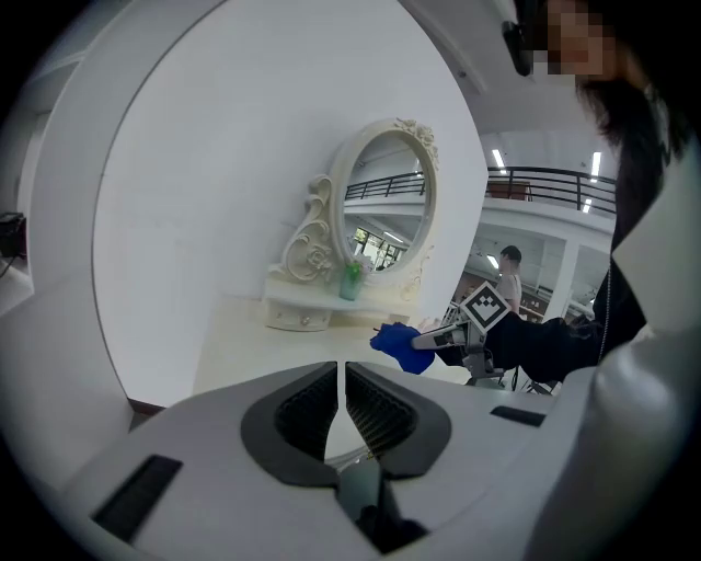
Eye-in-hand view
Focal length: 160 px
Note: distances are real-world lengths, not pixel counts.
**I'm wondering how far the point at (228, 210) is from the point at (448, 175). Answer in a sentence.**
The straight-line distance between the point at (448, 175) and the point at (228, 210) is 0.947 metres.

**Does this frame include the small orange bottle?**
no

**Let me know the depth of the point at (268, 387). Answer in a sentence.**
The depth at the point at (268, 387) is 0.067 metres.

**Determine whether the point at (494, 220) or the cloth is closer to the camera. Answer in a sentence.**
Of the point at (494, 220) and the cloth, nearest the camera position is the cloth.

